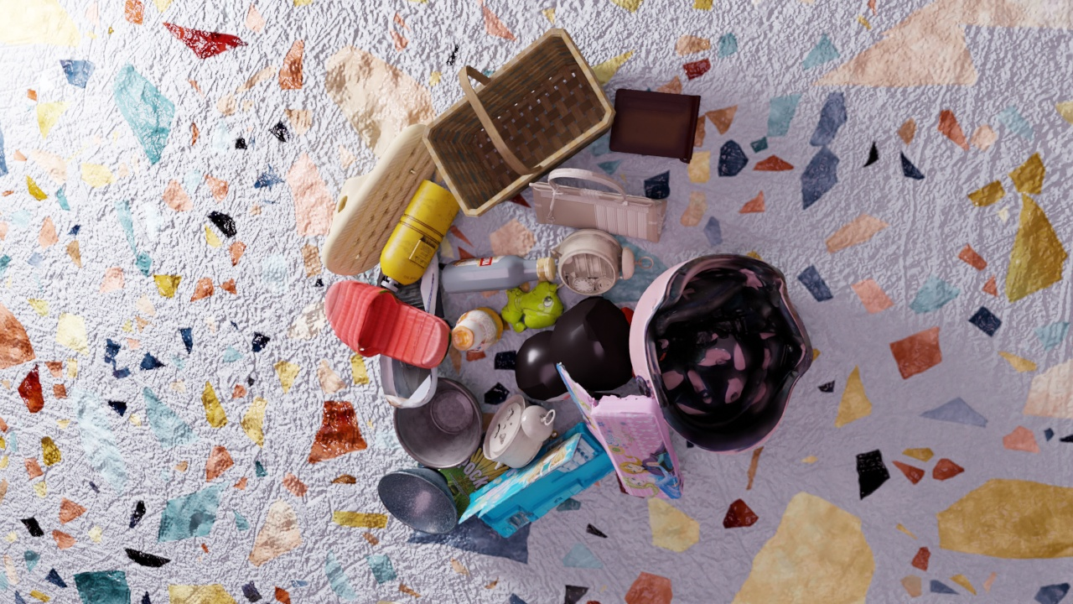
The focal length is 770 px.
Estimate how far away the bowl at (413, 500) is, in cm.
119.4
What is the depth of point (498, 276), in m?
1.109
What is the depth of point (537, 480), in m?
1.097
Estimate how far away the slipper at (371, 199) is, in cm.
116.0
